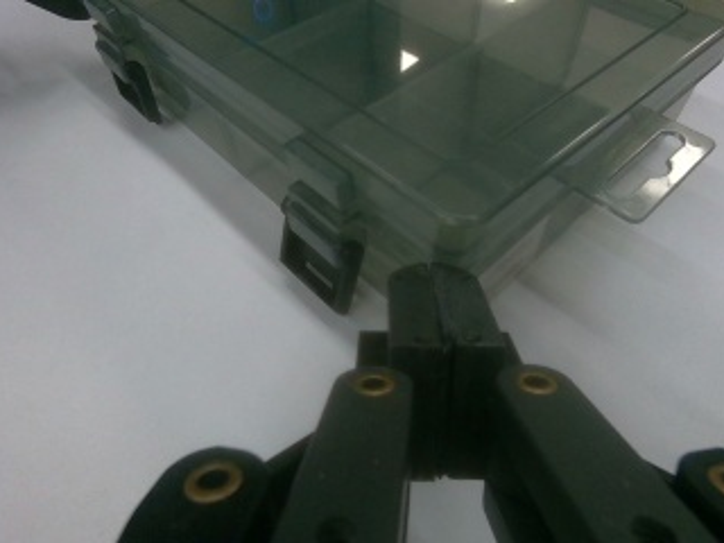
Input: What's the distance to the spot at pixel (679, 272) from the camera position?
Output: 5.8 in
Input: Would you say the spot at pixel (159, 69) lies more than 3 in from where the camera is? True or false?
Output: true
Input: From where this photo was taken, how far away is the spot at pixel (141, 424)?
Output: 5.1 in
